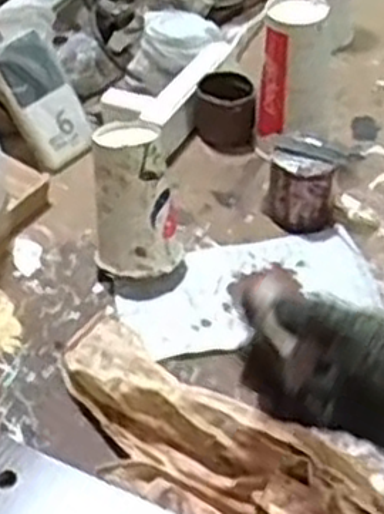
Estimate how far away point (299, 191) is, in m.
0.875
